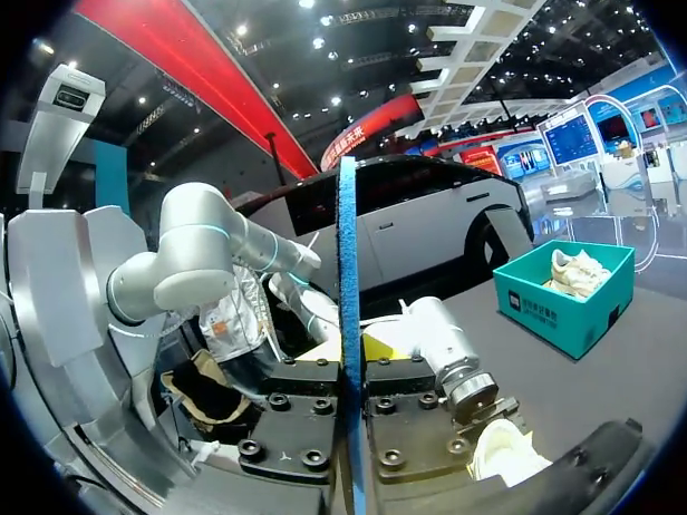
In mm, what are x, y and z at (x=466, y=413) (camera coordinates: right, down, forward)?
(167, 218, 242)

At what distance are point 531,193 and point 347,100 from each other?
5.653 m

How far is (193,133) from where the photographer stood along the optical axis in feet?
15.527

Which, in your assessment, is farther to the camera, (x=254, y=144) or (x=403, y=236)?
(x=254, y=144)

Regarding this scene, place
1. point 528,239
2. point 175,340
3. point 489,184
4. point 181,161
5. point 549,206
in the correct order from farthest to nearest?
point 181,161 > point 549,206 > point 489,184 > point 175,340 > point 528,239

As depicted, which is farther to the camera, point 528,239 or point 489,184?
point 489,184

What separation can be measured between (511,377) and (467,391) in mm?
238

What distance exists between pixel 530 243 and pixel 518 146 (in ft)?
23.064

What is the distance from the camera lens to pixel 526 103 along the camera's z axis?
15.745 feet

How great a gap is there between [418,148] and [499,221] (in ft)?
20.667

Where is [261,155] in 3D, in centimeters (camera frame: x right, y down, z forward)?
(-233.7, -285.2, 595.9)

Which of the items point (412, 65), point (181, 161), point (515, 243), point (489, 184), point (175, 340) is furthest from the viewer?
point (181, 161)

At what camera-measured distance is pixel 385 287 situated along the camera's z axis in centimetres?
262.3

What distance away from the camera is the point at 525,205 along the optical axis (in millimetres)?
2383

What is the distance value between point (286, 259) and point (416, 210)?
2179 millimetres

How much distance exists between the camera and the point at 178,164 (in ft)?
17.591

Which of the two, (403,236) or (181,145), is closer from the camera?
(403,236)

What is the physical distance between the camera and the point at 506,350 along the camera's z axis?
1.448 ft

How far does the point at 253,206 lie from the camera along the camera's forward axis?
2729 millimetres

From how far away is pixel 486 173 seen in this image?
2352 mm

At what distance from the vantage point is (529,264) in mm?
597

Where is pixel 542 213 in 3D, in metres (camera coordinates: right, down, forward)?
(4.778, -1.022, 4.129)

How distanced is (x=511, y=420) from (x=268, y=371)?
1276 mm
